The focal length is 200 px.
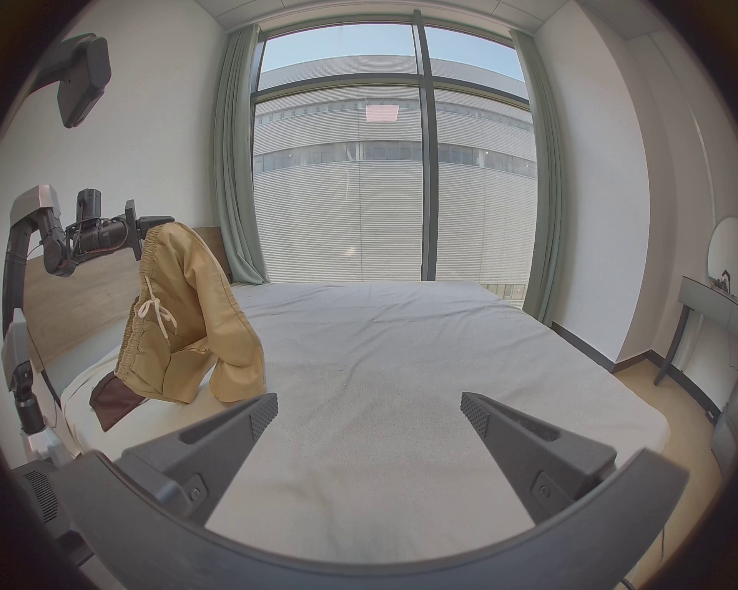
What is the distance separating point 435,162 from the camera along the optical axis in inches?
47.68

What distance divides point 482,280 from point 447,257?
38.6cm

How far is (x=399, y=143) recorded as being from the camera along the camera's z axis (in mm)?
1299

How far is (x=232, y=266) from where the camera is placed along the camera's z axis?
1340 mm

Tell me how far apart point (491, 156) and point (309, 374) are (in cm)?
188.7

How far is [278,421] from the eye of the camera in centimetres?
35.6

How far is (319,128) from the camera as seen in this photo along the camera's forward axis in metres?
1.259

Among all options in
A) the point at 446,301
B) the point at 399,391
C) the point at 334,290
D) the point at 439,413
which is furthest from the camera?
the point at 334,290

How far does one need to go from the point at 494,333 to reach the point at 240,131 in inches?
79.39

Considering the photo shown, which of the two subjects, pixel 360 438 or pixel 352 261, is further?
pixel 352 261

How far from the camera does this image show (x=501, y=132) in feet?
3.783

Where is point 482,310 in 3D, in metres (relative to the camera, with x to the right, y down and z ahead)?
(0.571, 0.076, 0.903)

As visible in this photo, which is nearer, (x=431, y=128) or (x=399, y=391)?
(x=399, y=391)

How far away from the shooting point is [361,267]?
1.581 m

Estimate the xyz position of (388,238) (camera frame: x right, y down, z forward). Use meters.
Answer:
(0.161, -0.446, 1.520)

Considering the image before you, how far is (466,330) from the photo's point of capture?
719 mm

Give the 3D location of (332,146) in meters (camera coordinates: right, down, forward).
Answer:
(-0.276, -1.149, 1.308)

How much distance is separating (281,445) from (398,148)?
1785 mm

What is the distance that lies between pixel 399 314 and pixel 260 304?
0.736m

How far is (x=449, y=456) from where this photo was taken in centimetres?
27.4

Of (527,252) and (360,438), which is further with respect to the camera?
(527,252)

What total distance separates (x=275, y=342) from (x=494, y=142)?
2017 millimetres

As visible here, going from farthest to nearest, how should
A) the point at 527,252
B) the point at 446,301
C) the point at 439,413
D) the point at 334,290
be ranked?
the point at 527,252, the point at 334,290, the point at 446,301, the point at 439,413
